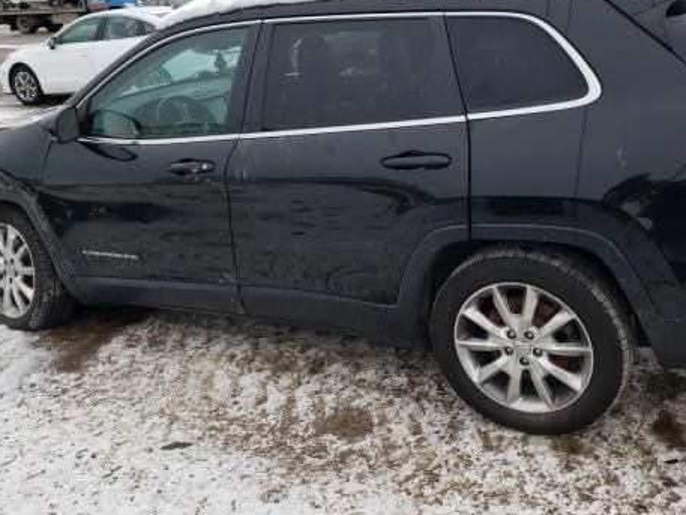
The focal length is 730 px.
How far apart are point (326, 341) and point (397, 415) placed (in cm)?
78

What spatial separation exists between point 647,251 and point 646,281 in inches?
4.5

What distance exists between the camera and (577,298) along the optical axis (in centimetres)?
264

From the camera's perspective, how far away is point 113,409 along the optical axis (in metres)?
3.44

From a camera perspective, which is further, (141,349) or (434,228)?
(141,349)

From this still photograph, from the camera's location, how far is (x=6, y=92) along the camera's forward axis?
552 inches

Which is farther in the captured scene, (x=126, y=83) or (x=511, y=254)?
(x=126, y=83)

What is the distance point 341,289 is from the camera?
3.17m

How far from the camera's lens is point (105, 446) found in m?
3.16

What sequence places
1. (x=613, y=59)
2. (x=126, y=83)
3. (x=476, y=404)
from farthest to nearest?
(x=126, y=83) > (x=476, y=404) > (x=613, y=59)

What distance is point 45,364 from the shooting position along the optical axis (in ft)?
12.9

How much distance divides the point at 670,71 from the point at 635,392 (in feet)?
4.61

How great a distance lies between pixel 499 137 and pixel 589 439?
4.08 ft

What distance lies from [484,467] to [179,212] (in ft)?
5.81

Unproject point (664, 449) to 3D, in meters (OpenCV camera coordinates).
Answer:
(1.22, 0.73, 2.77)

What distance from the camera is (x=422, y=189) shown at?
9.22 ft

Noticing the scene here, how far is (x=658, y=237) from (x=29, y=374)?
3.07 m

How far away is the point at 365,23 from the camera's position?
9.78ft

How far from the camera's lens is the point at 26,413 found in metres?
3.47

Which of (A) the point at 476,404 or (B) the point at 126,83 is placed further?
(B) the point at 126,83

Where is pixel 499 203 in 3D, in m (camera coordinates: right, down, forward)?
(0.58, -0.20, 2.68)

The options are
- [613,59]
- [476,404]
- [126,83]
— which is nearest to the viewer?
[613,59]

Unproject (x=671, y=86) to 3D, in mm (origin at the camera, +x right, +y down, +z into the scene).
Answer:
(1112, -579, 2415)
